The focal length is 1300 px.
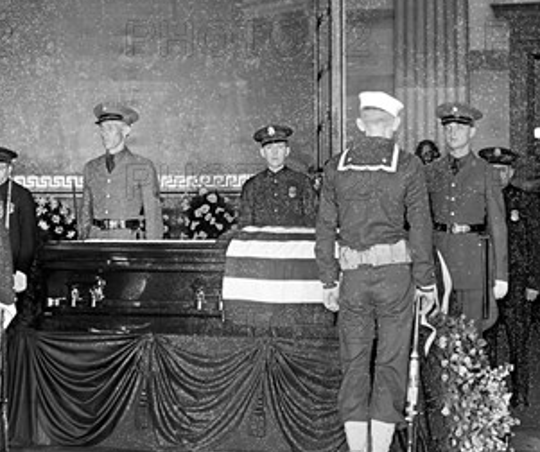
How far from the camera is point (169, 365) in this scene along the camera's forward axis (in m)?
6.57

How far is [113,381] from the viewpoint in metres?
6.66

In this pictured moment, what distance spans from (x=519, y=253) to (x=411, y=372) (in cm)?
270

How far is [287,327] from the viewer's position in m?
6.54

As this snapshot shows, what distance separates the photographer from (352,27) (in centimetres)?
1388

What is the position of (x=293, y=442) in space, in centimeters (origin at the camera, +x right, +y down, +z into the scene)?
(11, 105, 639)

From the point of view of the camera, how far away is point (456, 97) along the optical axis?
13519mm

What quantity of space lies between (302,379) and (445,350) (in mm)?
709

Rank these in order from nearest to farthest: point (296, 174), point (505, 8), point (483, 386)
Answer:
1. point (483, 386)
2. point (296, 174)
3. point (505, 8)

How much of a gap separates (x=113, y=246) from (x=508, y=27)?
7724 mm

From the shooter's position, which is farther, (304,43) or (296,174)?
(304,43)

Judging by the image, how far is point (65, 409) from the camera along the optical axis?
676cm

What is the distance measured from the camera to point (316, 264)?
6320 millimetres

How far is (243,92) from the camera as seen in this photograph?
1404cm

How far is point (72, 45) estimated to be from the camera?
13987 mm

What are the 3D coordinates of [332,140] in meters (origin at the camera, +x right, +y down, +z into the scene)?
(0.67, -0.90, 13.77)

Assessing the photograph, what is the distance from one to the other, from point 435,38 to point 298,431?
7.94m

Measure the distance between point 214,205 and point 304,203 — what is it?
5.01 meters

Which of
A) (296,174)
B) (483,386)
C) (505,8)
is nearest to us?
(483,386)

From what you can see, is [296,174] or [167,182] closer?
[296,174]

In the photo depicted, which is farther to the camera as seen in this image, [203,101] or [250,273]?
[203,101]

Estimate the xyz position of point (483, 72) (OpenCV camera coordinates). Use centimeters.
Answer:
(224, -161, 1357)

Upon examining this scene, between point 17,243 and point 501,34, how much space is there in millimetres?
7256
